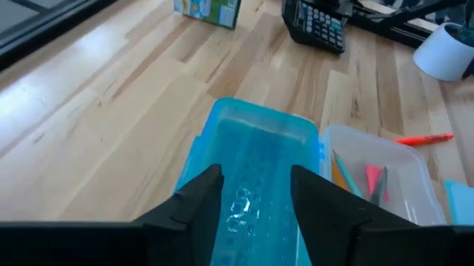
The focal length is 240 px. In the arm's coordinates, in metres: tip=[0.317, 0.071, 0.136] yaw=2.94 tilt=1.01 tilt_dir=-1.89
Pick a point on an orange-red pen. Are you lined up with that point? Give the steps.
Orange-red pen: pixel (417, 140)
Going straight down, the gripper lands at: (220, 251)
Gap right in the picture ≈ 0.291 m
Gap up in the picture ≈ 0.159 m
Picture right, in the arm's axes = (cos(yaw), sin(yaw)) = (cos(2.94), sin(2.94)) = (-0.980, 0.200)
Picture up, in the arm's axes = (-sin(yaw), cos(yaw)) = (-0.200, -0.980)
Move = gap right · picture right + gap up · picture up = 0.291 · (-0.980, 0.200) + 0.159 · (-0.200, -0.980) = (-0.317, -0.098) m
New position = tip + move = (0.317, 0.071) + (-0.317, -0.098) = (0.000, -0.027) m
Length of the move = √((-0.317)² + (-0.098)²) = 0.332 m
Lined up (within 0.02 m)? 0.332 ≥ 0.02, so no
